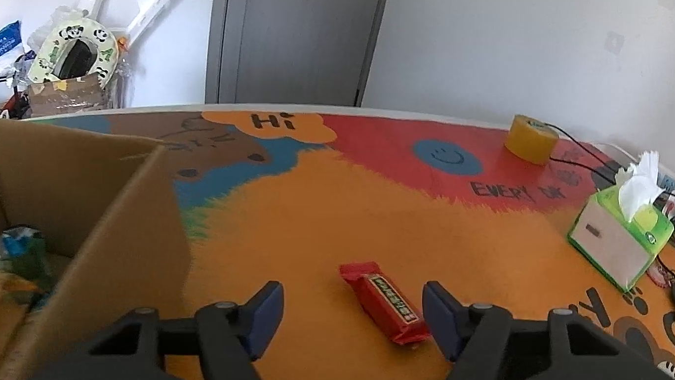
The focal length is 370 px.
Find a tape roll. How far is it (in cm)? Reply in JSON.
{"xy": [532, 140], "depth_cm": 50.4}
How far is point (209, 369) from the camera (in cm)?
6.7
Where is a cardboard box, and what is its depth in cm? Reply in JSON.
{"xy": [101, 200], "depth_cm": 16.6}
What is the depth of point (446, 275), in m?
0.277
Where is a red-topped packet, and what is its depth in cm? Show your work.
Location: (378, 294)
Edges: (368, 314), (398, 290)
Span in the image = sqrt((398 - 368)**2 + (314 - 290)**2) = 38 px
True span ~ 2.4 cm
Distance from the camera = focal length * true span / span in the image = 370 * 2.4 / 38 = 23.4 cm
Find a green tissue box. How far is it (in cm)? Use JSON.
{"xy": [619, 247], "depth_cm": 29.7}
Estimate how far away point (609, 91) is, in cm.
71.7
